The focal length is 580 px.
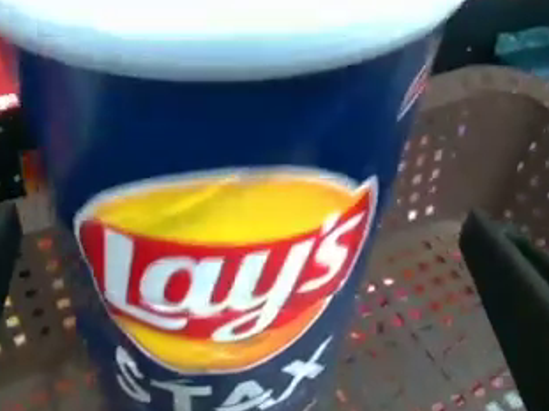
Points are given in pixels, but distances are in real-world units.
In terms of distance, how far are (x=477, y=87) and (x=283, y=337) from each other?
0.24m

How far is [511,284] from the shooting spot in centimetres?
10.5

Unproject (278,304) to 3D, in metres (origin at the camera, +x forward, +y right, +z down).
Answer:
(0.090, 0.000, 0.016)

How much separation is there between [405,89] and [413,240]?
264 mm

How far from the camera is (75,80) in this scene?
59 millimetres

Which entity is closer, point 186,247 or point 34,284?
point 186,247

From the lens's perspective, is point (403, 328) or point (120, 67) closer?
point (120, 67)

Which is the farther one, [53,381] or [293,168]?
[53,381]

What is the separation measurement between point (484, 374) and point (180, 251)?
242 mm

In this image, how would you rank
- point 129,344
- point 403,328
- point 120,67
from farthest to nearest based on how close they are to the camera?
point 403,328
point 129,344
point 120,67

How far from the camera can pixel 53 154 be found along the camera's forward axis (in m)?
0.07

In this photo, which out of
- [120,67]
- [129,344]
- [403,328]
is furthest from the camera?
[403,328]

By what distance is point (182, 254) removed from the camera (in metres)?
0.08

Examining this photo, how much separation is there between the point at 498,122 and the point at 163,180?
274 mm

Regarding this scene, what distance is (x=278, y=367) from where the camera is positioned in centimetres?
10.6

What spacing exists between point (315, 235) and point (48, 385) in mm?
198

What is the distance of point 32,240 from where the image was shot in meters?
0.21

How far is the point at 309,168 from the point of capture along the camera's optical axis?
2.76 inches

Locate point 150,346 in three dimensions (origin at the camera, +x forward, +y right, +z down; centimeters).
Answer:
(9.6, -2.2, 2.5)

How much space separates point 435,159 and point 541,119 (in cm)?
5.3

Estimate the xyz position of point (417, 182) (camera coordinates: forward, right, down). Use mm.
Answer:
(310, 73, -11)

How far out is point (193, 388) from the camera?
0.10 m

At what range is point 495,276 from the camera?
0.364 ft
